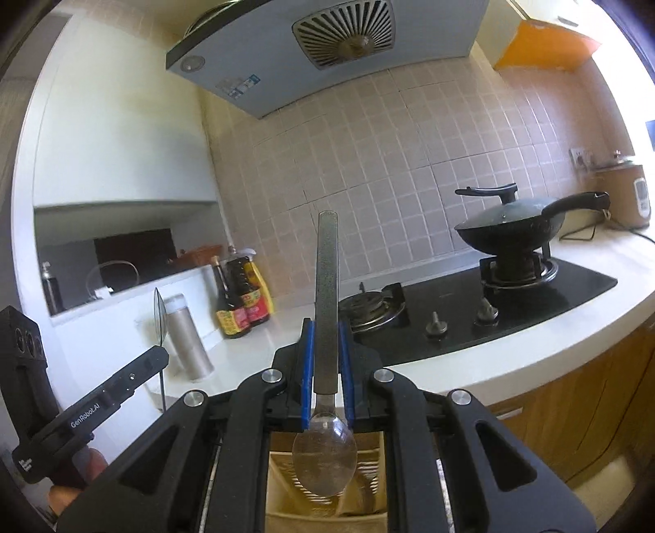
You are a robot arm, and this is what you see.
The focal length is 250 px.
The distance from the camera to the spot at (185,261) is 80.9 cm.
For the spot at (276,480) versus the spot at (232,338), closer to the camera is the spot at (276,480).
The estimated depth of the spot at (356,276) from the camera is 88.9 cm.
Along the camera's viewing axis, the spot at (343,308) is 60.7 cm out.
